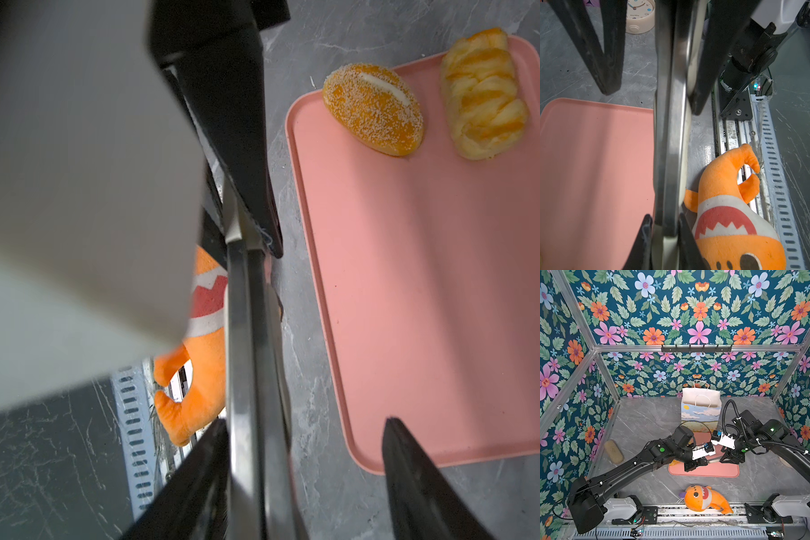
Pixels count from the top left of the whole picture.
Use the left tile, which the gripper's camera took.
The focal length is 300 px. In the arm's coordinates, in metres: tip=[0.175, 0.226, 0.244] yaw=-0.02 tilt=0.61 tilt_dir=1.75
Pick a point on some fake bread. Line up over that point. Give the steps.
Fake bread: at (373, 109)
Spot straight below the gripper: (300, 433)
Gap right in the image ≈ 0.044 m
Gap up in the image ≈ 0.204 m
Image right, in the arm's axes = (cos(yaw), sin(yaw)) = (cos(-0.02), sin(-0.02)) = (1.000, -0.020)
Image up, in the arm's axes = (-sin(yaw), cos(yaw)) = (0.020, 1.000)
Move = gap right × image right + gap up × image up = 0.044 × (1.000, -0.020) + 0.204 × (0.020, 1.000) = (0.048, 0.203) m
Goal = tip + move = (0.175, 0.226) + (0.048, 0.203) = (0.223, 0.429) m
Length of the move = √(0.048² + 0.203²) = 0.209 m
Lined up before moving (within 0.02 m)? 0.209 ≥ 0.02, so no
